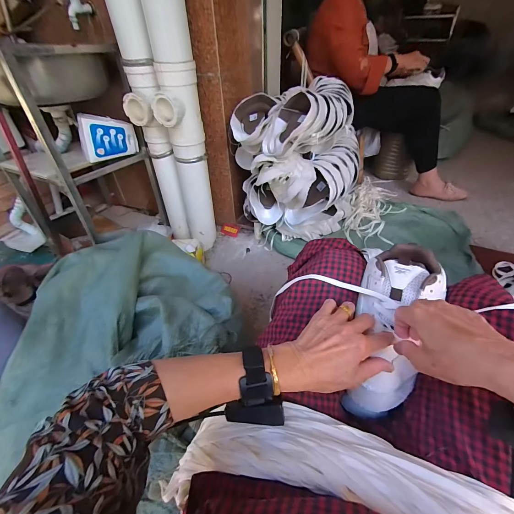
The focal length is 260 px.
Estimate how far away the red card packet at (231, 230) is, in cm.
117.6
